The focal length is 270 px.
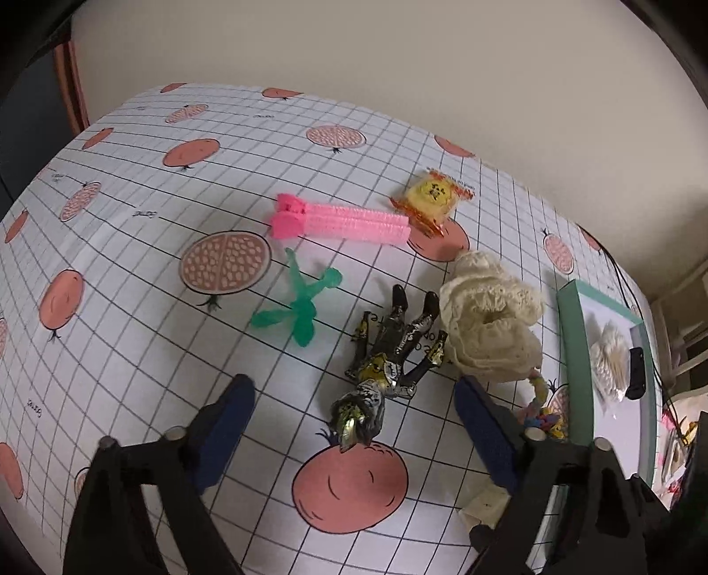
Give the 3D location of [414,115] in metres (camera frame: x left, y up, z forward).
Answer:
(-0.099, 0.301, 0.351)

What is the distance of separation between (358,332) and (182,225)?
174mm

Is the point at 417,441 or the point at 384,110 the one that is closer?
the point at 417,441

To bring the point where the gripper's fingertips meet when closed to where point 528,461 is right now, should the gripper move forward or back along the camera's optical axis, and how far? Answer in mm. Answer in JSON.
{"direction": "back", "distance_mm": 74}

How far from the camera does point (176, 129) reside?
26.2 cm

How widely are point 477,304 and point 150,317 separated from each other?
0.747ft

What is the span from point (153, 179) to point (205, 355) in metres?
0.22

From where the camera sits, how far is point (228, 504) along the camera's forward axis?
11.6 centimetres

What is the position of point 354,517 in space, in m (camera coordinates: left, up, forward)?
(-0.001, -0.128, 0.127)

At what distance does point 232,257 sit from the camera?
18.9 centimetres

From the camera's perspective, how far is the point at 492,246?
250 millimetres

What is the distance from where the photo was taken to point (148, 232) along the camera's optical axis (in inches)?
7.27

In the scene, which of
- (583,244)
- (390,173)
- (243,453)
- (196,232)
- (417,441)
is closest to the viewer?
(243,453)

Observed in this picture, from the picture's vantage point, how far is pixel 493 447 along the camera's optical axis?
7.1 centimetres

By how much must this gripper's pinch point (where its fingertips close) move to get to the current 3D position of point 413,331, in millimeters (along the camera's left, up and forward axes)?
(-36, 18, 27)

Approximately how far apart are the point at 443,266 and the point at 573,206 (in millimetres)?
383

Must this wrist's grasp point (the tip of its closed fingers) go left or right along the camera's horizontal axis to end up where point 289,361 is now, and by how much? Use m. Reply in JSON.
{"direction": "left", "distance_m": 0.039}

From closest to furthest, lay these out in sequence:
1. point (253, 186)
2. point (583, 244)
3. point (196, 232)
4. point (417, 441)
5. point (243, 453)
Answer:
point (243, 453), point (417, 441), point (196, 232), point (253, 186), point (583, 244)

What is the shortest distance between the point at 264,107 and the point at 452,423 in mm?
443

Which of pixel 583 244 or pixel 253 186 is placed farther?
pixel 583 244

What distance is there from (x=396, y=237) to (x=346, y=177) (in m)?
0.10

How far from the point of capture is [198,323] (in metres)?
0.16

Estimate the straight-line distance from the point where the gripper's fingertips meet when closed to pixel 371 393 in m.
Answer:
0.02

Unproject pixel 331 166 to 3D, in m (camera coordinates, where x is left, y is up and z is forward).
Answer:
(0.023, 0.144, 0.259)

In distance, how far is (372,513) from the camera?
0.13m

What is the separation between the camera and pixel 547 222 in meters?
0.31

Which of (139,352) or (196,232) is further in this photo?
(196,232)
